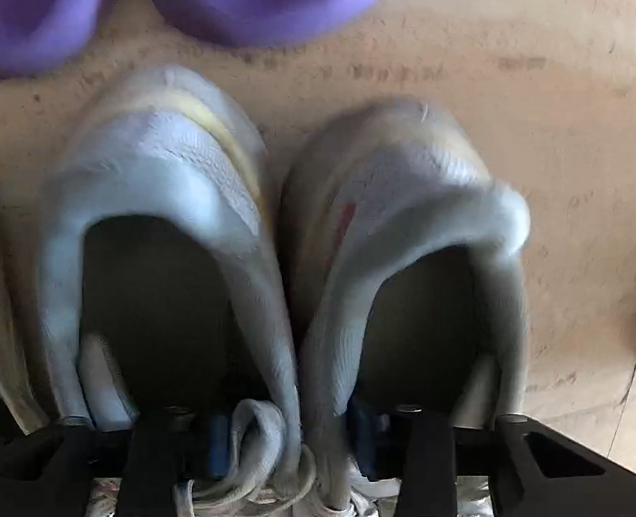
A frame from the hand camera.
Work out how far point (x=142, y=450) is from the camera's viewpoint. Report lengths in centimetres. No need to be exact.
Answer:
7
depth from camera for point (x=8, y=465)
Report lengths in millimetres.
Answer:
62
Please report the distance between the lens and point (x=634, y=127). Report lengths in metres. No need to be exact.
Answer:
0.20
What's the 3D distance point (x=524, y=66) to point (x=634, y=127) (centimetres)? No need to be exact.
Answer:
7
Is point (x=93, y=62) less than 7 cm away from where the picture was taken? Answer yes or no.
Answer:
no
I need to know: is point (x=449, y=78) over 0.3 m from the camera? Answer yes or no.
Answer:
no
